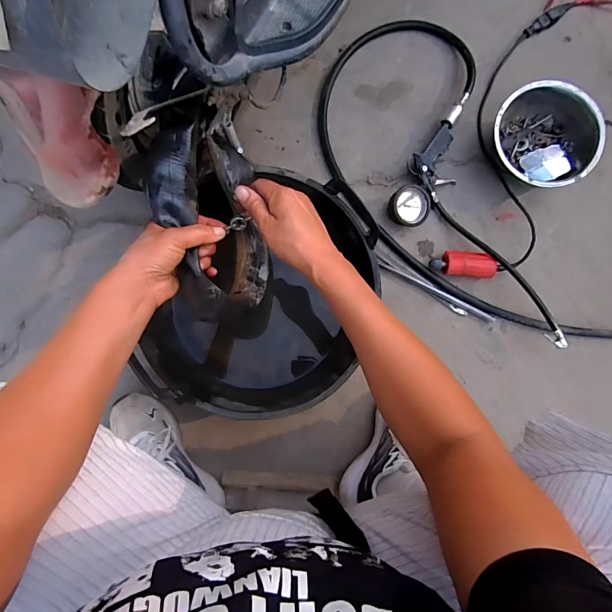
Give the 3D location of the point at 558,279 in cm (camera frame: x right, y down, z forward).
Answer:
(46.9, -5.0, 70.6)

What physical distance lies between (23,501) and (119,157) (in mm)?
383

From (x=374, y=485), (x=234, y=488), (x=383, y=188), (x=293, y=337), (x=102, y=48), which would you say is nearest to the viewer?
(x=102, y=48)

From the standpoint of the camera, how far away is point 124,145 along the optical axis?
1.593 ft

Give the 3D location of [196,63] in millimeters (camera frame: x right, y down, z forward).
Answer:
(-109, -243, 393)

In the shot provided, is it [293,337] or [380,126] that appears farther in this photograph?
[293,337]

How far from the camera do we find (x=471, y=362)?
717mm

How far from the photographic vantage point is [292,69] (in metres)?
0.764

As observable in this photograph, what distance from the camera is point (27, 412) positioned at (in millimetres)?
304

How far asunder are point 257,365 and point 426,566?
0.899 metres

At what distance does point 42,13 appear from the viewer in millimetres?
271

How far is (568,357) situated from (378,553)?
0.528 meters

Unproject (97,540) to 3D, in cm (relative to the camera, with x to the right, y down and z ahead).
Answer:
(-18.9, 21.3, 35.6)

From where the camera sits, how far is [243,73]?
1.466ft

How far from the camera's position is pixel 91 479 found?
366 mm

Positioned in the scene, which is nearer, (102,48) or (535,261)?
(102,48)

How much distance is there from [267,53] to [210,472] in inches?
25.06

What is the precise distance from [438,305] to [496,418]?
0.239m

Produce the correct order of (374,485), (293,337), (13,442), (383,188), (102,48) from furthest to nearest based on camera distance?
(293,337)
(383,188)
(374,485)
(102,48)
(13,442)

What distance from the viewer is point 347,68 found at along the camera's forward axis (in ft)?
2.500

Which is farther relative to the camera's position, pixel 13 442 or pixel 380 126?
pixel 380 126

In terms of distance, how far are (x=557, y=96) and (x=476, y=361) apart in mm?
499

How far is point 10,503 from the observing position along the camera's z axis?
27.2cm
